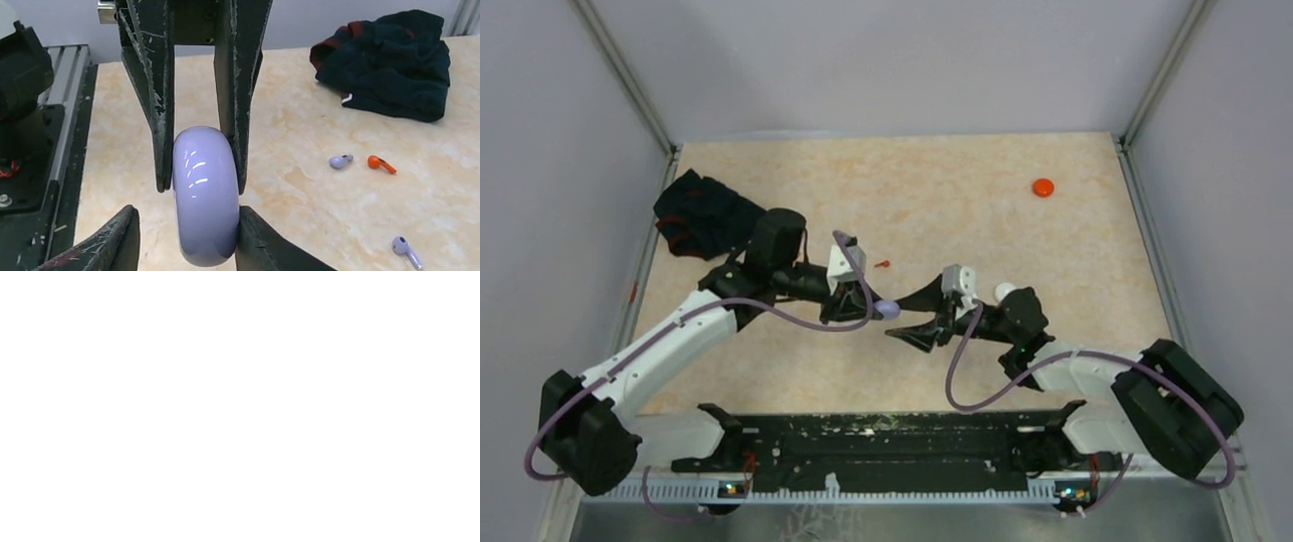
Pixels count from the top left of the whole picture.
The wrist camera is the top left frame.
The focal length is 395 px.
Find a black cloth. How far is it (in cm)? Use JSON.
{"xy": [386, 62], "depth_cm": 54.5}
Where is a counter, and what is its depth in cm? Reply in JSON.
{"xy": [310, 219], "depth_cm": 39.7}
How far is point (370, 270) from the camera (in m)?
0.35
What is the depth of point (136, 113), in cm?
55.1
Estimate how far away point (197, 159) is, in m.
0.12
